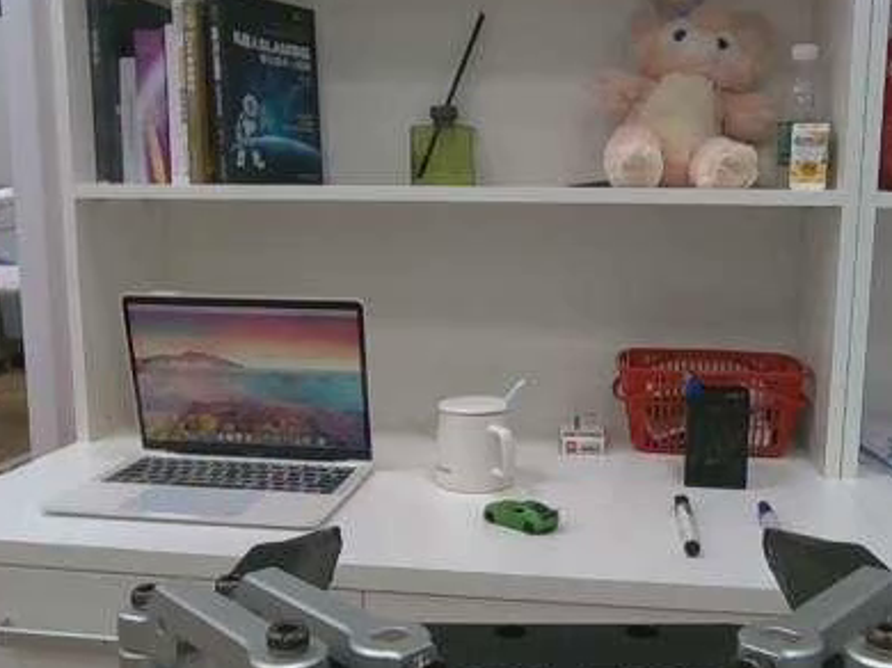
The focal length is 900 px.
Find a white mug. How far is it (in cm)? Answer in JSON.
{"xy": [479, 447], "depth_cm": 100.7}
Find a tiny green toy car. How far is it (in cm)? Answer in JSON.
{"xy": [534, 518], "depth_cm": 88.8}
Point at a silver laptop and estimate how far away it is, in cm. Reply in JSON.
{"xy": [250, 385], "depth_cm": 107.9}
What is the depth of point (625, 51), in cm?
127.0
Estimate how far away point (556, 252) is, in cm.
132.4
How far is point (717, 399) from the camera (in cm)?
102.0
